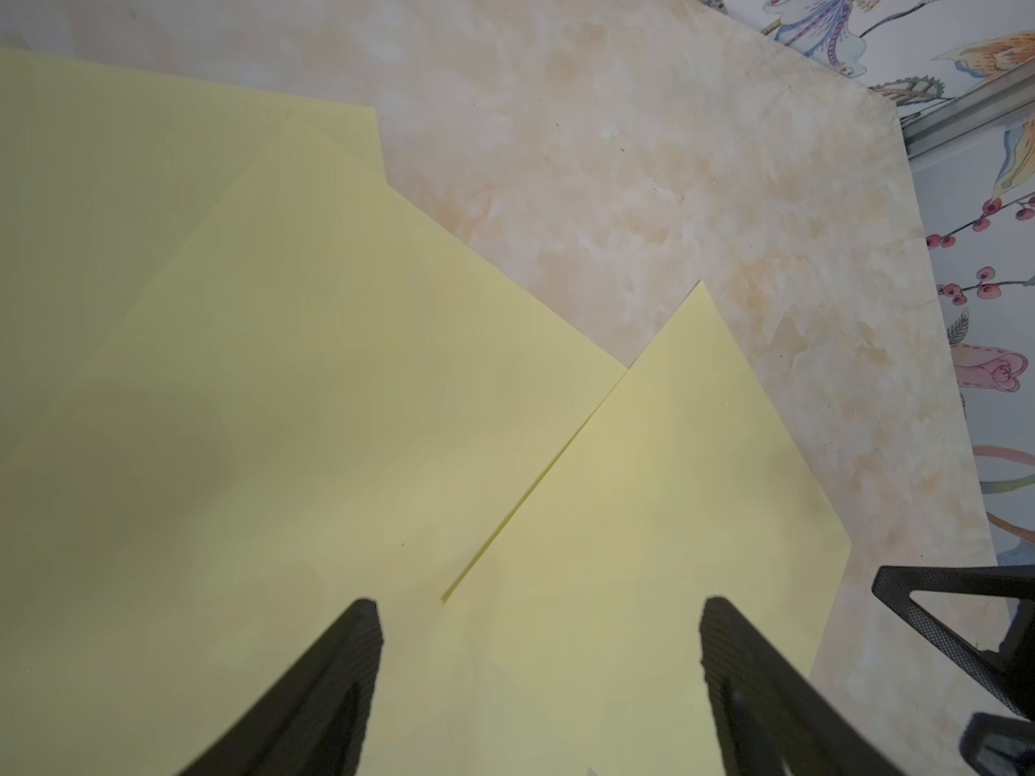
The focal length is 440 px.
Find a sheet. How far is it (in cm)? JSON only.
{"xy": [331, 397], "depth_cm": 13.8}
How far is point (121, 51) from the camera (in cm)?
12.2
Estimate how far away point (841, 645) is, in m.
0.27
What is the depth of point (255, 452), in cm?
12.6
